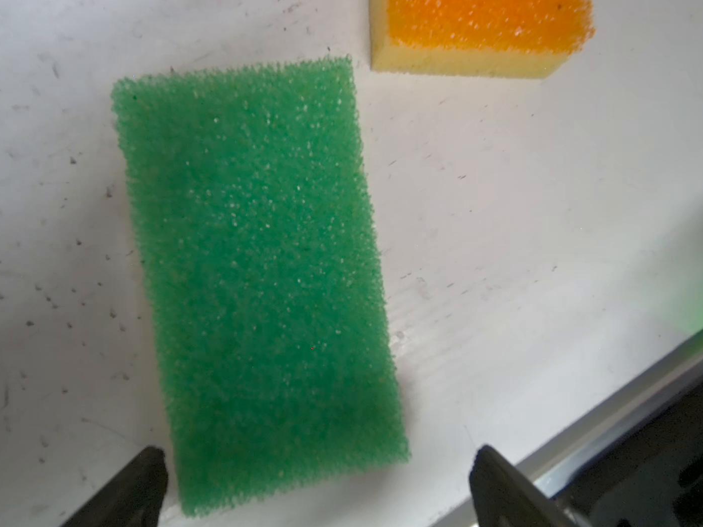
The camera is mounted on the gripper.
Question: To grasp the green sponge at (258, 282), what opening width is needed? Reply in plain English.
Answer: The estimated width of the green sponge at (258, 282) is 6.5 cm.

